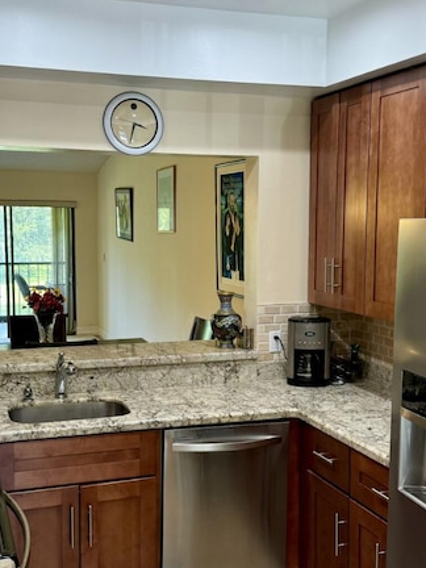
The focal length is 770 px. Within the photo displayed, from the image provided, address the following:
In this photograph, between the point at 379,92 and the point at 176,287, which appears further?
the point at 176,287

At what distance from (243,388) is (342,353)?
0.61m

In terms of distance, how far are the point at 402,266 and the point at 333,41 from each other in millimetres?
1624

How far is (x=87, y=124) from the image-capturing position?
3573mm

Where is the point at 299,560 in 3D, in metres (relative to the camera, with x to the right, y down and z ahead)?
(0.40, 1.27, 3.48)

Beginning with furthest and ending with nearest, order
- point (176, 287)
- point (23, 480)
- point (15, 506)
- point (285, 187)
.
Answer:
point (176, 287), point (285, 187), point (23, 480), point (15, 506)

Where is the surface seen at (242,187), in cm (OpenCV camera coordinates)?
(17, -56, 444)

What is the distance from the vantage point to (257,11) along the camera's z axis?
3437 mm

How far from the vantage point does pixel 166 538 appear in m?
3.27

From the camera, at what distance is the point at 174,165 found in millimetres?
5867

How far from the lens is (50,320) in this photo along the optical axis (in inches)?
197

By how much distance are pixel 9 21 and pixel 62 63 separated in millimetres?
261

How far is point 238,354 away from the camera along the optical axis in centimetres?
388

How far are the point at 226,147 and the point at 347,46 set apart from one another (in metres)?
0.77

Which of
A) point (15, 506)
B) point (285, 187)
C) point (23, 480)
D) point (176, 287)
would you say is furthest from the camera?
point (176, 287)

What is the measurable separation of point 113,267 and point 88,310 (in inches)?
31.1

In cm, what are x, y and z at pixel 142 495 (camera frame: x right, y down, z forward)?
(-30, 90, 322)

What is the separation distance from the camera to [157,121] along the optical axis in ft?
12.0

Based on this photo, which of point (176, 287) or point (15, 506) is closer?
point (15, 506)

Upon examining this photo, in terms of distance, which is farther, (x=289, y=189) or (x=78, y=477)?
(x=289, y=189)

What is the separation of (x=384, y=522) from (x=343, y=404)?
79 cm

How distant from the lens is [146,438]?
3202 mm

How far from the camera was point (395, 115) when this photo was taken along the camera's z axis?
10.5 ft
